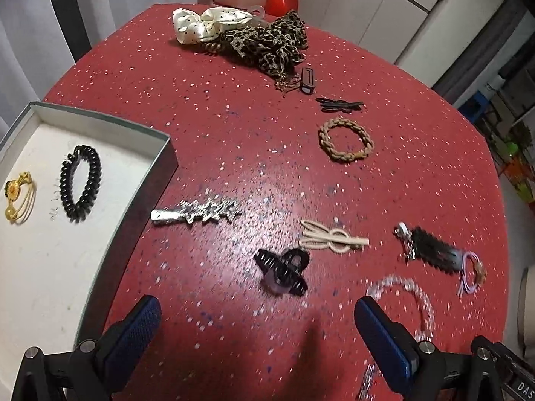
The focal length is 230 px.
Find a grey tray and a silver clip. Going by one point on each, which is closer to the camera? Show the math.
Grey tray: at (134, 214), depth ~ 13.0 cm
Silver clip: at (198, 211), depth ~ 15.3 cm
Comparison: 13.0 < 15.3
Closer: grey tray
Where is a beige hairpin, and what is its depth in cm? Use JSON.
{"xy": [332, 238], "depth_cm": 16.6}
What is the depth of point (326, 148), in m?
0.194
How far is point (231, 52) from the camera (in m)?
0.217
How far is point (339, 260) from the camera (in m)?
0.166
